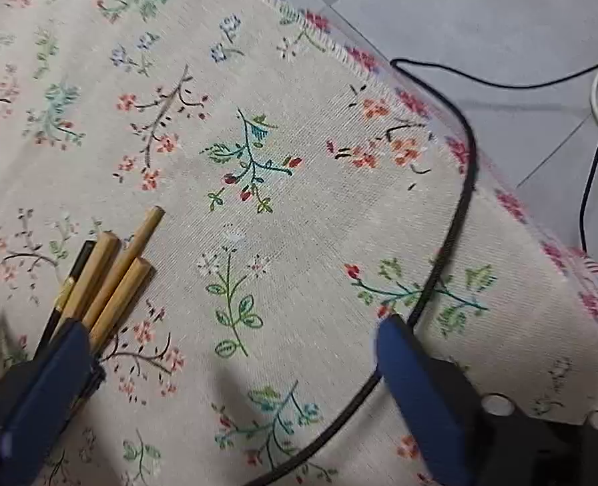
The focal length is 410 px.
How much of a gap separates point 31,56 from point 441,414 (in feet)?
0.940

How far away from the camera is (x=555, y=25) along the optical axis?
1.213ft

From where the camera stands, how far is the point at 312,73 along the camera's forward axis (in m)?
0.159

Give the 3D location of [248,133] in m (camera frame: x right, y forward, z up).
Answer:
(-0.020, 0.165, 0.045)

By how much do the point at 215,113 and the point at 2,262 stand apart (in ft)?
0.525

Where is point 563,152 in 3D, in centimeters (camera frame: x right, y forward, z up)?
(29.1, 37.1, 8.9)

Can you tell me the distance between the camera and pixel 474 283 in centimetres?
14.1

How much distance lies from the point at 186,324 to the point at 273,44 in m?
0.127

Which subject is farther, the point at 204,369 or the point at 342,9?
the point at 342,9

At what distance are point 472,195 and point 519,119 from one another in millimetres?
319

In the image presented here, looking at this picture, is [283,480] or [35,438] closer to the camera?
[35,438]

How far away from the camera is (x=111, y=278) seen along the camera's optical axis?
176mm

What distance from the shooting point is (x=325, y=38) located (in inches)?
6.28

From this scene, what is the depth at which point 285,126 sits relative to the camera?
0.161 m

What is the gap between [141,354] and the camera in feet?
0.573

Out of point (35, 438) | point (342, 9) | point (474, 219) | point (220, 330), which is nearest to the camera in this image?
point (35, 438)

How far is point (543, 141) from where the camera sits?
14.87 inches

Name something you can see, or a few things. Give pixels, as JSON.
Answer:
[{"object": "black cable", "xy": [435, 268]}]
